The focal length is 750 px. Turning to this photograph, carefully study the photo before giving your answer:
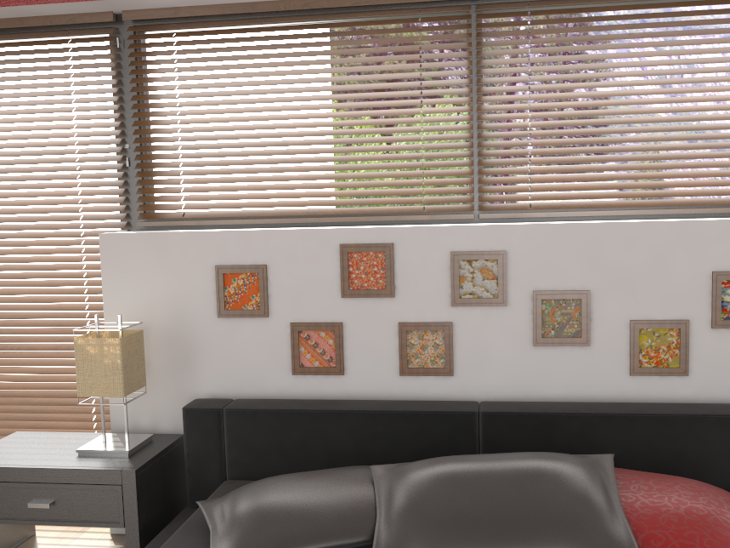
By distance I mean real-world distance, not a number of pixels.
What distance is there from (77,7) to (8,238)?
40.4 inches

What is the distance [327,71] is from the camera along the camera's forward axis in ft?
9.92

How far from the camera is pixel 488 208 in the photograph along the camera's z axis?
2.97 metres

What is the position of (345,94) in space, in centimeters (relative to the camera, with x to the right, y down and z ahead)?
(-8, -72, 303)

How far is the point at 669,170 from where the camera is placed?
2.90 meters

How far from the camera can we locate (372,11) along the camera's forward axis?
2989 millimetres

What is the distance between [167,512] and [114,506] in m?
0.26

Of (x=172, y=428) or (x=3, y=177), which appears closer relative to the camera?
(x=172, y=428)

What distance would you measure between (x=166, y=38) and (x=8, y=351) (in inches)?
60.7

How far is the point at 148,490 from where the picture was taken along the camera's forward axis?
2.63 metres

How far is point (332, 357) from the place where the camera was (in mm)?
2841

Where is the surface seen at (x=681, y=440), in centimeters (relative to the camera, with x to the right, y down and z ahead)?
(106, 55, 247)

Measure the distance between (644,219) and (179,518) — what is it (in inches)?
79.3

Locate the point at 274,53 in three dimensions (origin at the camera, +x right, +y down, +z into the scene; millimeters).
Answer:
(-364, -893, 3071)

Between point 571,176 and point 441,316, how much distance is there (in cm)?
76

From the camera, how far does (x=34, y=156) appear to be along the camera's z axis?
11.0 feet

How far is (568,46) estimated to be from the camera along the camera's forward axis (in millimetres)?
2875

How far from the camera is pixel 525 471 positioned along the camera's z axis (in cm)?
209

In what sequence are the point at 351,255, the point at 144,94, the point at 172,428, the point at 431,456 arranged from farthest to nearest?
1. the point at 144,94
2. the point at 172,428
3. the point at 351,255
4. the point at 431,456

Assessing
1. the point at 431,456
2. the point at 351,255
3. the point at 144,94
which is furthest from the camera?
the point at 144,94

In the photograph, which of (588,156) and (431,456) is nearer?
(431,456)

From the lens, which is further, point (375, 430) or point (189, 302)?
point (189, 302)

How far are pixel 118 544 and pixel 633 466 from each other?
76.9 inches
